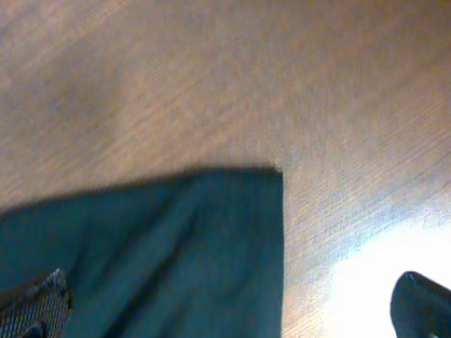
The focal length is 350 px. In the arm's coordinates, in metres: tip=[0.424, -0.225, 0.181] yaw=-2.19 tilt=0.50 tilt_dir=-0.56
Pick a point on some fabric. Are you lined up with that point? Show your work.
Fabric: pixel (164, 246)
Spot straight below the gripper: (238, 220)
Error right in the image ≈ -0.060 m
Error up in the image ≈ -0.022 m
Image right, in the arm's axes = (cos(yaw), sin(yaw)) = (cos(-2.19), sin(-2.19)) = (-0.580, -0.814)
Image up, in the arm's axes = (-sin(yaw), cos(yaw)) = (0.814, -0.580)
Move = error right × image right + error up × image up = -0.060 × (-0.580, -0.814) + (-0.022) × (0.814, -0.580) = (0.017, 0.062) m
Goal = tip + move = (0.424, -0.225) + (0.017, 0.062) = (0.441, -0.163) m
Distance to move = √(0.017² + 0.062²) = 0.064 m
Lined up (within 0.02 m)? 0.064 ≥ 0.02, so no
